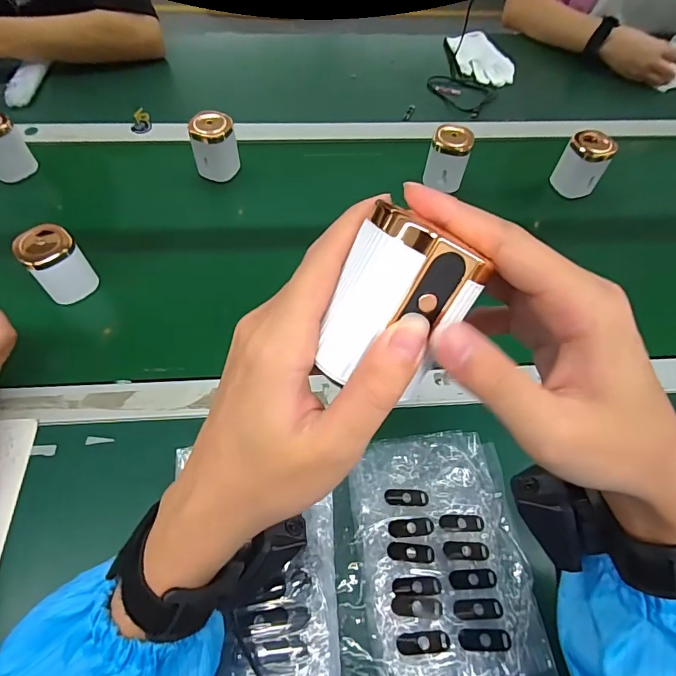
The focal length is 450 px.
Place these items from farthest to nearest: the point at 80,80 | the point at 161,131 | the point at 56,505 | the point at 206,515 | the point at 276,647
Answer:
the point at 80,80, the point at 161,131, the point at 56,505, the point at 276,647, the point at 206,515

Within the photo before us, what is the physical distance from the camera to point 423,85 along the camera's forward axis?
2.613ft

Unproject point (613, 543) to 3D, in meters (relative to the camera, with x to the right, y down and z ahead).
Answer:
(0.143, 0.107, 0.232)

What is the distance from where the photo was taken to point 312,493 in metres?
0.194

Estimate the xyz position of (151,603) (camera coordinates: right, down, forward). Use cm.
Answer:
(-8.5, 12.1, 20.4)

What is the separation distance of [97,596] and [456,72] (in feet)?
3.025

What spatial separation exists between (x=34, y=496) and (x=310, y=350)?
0.377m

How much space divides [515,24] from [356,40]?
34.1cm

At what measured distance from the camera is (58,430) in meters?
0.441

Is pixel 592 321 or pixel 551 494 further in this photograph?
pixel 551 494

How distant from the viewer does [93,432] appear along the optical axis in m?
0.440

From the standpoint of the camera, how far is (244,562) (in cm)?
24.3

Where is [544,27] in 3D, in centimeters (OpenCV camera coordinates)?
(41.5, -62.5, 89.8)

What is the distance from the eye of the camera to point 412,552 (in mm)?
382

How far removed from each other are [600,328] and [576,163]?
0.554m

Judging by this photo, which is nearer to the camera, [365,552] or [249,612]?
[249,612]

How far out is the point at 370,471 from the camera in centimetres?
42.3

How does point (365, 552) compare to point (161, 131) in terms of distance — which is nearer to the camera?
point (365, 552)

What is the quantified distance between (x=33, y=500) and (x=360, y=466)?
0.302m

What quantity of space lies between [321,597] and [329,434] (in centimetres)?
23.6

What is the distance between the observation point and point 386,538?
38.5cm

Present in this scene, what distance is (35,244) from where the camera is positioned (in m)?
0.469

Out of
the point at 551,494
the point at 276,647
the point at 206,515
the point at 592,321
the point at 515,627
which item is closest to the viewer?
the point at 592,321
